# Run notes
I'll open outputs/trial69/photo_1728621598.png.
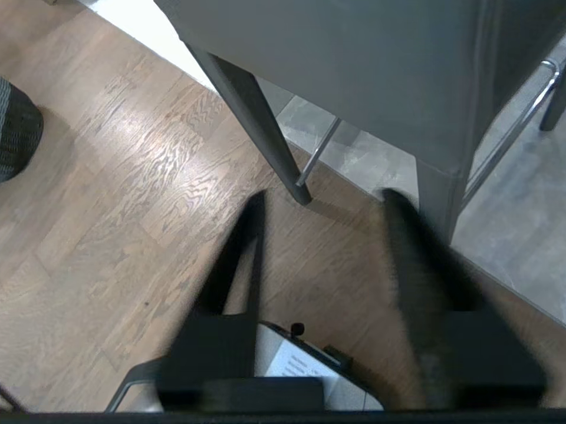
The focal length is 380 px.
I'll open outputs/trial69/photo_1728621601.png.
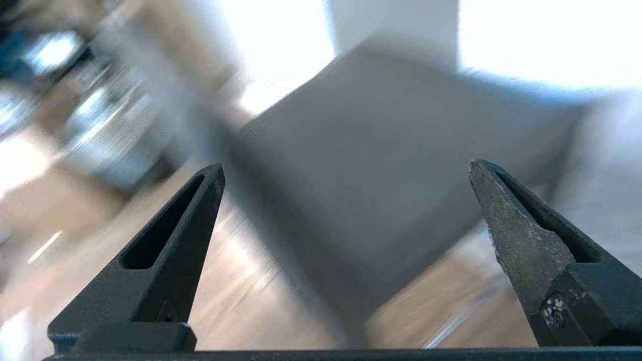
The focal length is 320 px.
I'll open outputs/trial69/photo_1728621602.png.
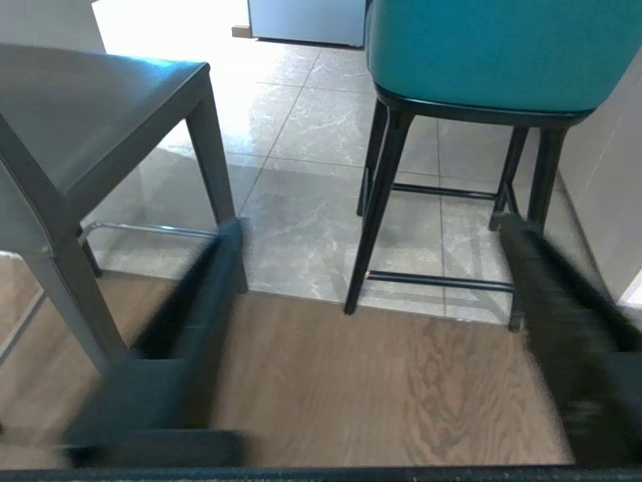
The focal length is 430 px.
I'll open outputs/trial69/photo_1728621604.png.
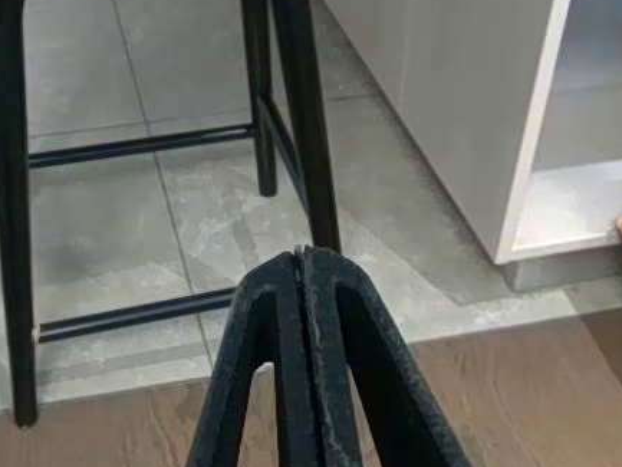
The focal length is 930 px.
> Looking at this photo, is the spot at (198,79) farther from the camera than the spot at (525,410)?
Yes.
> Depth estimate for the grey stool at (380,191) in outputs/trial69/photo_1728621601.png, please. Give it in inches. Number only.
14.7
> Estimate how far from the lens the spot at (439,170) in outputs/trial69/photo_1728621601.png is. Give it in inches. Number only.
14.4
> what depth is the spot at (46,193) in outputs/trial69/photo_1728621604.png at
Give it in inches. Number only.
54.1
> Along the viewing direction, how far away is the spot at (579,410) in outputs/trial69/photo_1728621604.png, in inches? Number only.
42.6
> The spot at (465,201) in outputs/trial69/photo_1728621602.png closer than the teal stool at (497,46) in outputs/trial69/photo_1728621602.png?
No.
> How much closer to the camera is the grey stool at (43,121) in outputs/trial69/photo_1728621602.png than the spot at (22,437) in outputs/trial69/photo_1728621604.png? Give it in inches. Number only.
18.3
